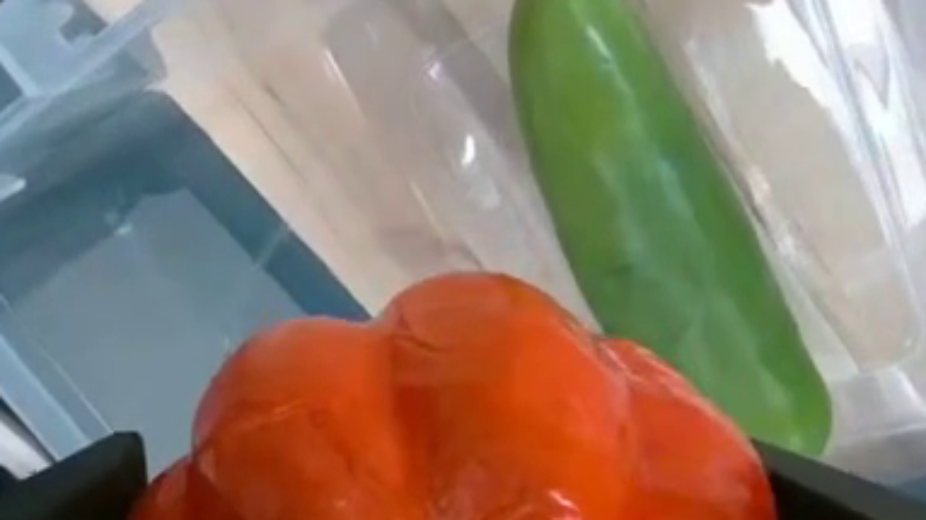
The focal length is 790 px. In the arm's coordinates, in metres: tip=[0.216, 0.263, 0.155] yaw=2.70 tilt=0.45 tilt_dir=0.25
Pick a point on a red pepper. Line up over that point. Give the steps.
Red pepper: at (446, 475)
Spot straight below the gripper: (437, 463)
Error right in the picture ≈ 0.006 m
Error up in the picture ≈ 0.026 m
Picture right, in the arm's axes = (cos(yaw), sin(yaw)) = (cos(2.70), sin(2.70)) = (-0.904, 0.427)
Picture up, in the arm's axes = (-sin(yaw), cos(yaw)) = (-0.427, -0.904)
Move = error right * picture right + error up * picture up = 0.006 * (-0.904, 0.427) + 0.026 * (-0.427, -0.904) = (-0.017, -0.021) m
New position = tip + move = (0.216, 0.263) + (-0.017, -0.021) = (0.199, 0.242) m
Distance to move = sqrt((-0.017)^2 + (-0.021)^2) = 0.027 m
Lined up to begin with (within 0.02 m)? 0.027 >= 0.02, so no
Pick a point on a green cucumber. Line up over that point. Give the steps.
Green cucumber: at (663, 209)
Spot straight below the gripper: (437, 463)
Error right in the picture ≈ 0.028 m
Error up in the picture ≈ -0.024 m (measured in the arm's xy plane; from this camera angle, the point appears above the landing spot)
Picture right, in the arm's axes = (cos(yaw), sin(yaw)) = (cos(2.70), sin(2.70)) = (-0.904, 0.427)
Picture up, in the arm's axes = (-sin(yaw), cos(yaw)) = (-0.427, -0.904)
Move = error right * picture right + error up * picture up = 0.028 * (-0.904, 0.427) + (-0.024) * (-0.427, -0.904) = (-0.015, 0.034) m
New position = tip + move = (0.216, 0.263) + (-0.015, 0.034) = (0.201, 0.297) m
Distance to move = sqrt((-0.015)^2 + 0.034^2) = 0.037 m
Lined up to begin with (within 0.02 m)? 0.037 >= 0.02, so no
